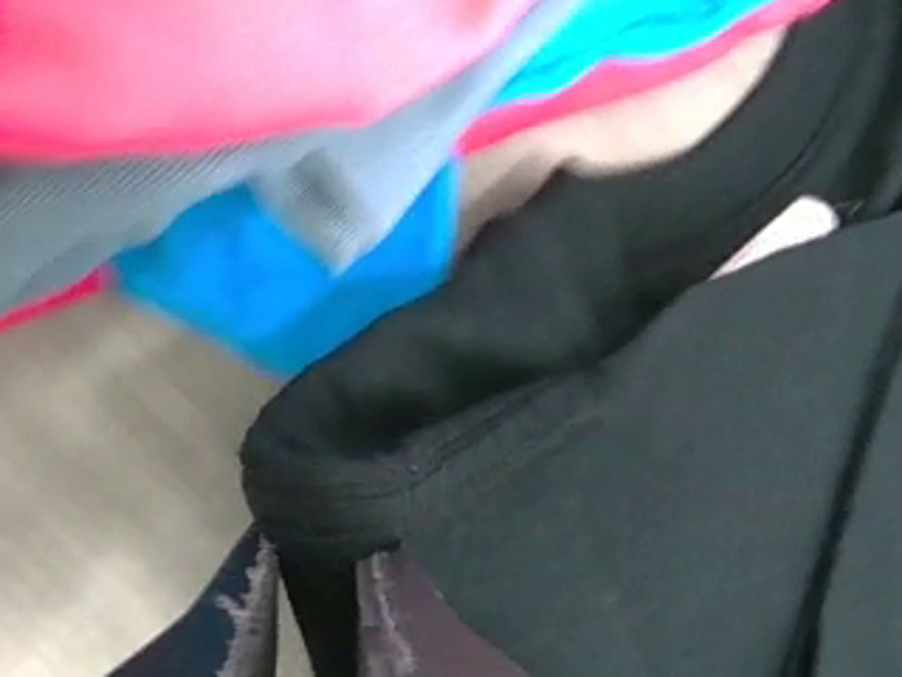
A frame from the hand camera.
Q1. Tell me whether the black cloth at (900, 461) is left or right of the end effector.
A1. right

